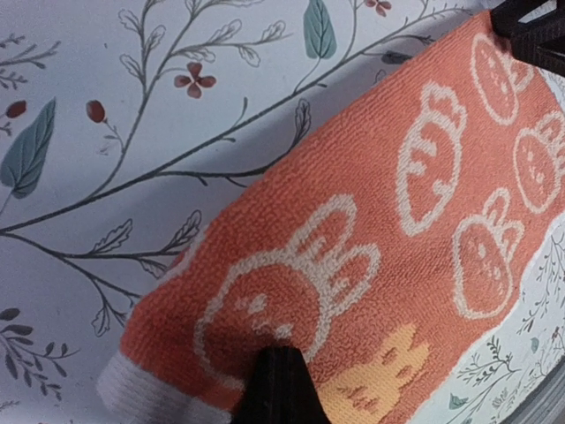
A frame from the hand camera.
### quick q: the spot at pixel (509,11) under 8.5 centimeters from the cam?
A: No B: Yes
A: No

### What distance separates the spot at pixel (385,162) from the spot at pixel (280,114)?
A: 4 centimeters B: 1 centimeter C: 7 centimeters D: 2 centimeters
A: 4 centimeters

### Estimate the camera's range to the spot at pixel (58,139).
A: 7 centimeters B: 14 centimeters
A: 7 centimeters

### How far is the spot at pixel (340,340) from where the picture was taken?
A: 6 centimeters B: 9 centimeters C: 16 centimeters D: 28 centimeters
B: 9 centimeters

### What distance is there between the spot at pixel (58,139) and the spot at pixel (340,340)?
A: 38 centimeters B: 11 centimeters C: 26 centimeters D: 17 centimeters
B: 11 centimeters

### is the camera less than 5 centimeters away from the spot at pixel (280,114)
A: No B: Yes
A: No

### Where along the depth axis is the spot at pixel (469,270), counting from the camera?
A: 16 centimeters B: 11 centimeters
B: 11 centimeters

